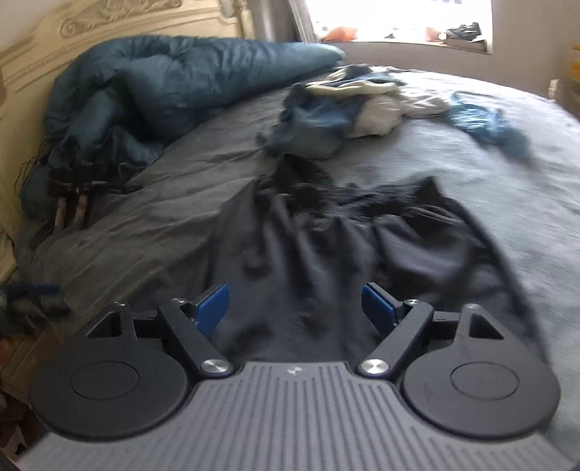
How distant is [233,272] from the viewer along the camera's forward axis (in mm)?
313

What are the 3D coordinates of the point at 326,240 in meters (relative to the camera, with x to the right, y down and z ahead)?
(0.036, 0.015, 0.316)

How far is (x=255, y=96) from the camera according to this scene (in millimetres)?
1000

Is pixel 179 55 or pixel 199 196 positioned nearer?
pixel 199 196

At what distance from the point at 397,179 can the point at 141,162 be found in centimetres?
65.0

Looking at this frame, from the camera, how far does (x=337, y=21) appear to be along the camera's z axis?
1903mm

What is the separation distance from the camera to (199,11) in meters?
1.119

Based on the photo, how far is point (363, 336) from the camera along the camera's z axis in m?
0.228

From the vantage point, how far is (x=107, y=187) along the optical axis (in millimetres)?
540

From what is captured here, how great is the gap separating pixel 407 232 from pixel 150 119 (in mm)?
771

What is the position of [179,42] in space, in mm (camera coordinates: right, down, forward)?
(-485, -774, 855)

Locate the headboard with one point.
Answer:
[90,32]

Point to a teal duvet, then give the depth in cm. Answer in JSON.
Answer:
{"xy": [174, 86], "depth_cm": 70.4}

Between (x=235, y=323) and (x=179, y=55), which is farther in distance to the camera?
(x=179, y=55)

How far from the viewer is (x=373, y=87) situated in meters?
0.550

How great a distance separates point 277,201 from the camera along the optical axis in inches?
14.90

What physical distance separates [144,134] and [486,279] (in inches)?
35.53

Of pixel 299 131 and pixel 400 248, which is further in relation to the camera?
pixel 299 131

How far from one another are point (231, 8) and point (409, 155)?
67.57 inches
